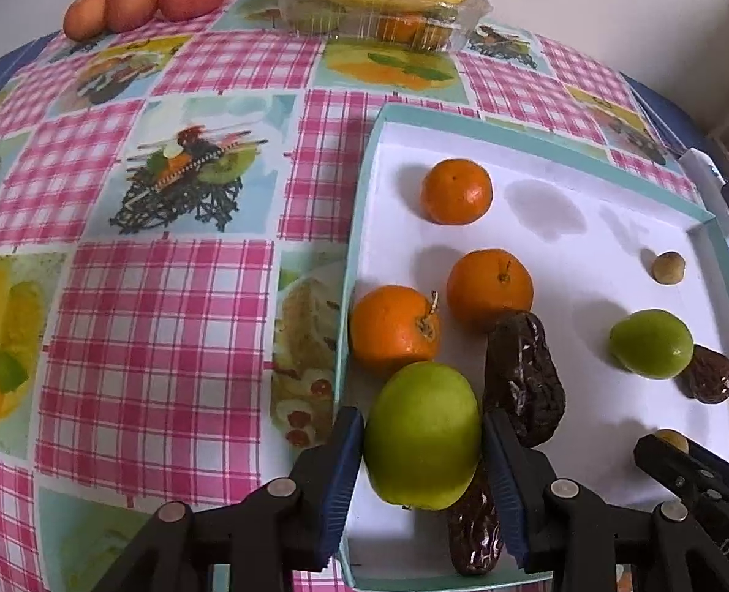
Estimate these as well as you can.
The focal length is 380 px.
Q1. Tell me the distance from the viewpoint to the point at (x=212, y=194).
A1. Roughly 18.9 centimeters.

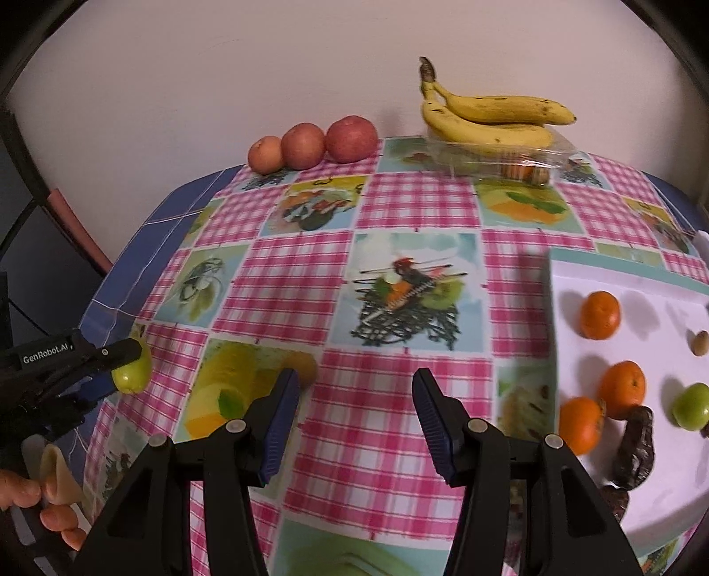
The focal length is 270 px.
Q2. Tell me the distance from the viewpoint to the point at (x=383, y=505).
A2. Roughly 12.9 centimeters.

